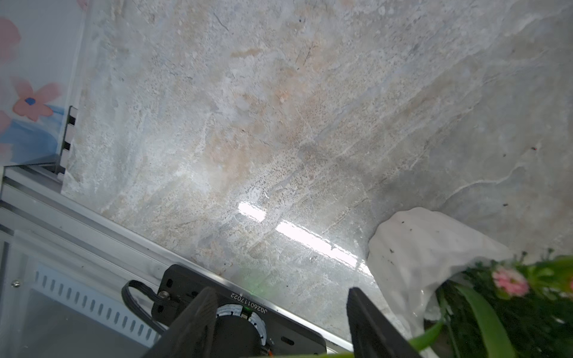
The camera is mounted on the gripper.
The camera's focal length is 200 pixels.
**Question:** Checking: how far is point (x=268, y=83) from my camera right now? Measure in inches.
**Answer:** I'd estimate 7.3 in.

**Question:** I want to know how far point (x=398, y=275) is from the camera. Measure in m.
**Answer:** Approximately 0.140 m.

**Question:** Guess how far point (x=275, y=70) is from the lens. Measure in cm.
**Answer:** 18.4 cm or so.

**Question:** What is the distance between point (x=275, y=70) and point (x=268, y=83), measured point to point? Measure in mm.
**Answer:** Close to 13 mm.

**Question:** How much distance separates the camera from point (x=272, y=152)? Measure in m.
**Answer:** Its depth is about 0.197 m.

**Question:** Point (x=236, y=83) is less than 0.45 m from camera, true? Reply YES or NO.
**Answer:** YES

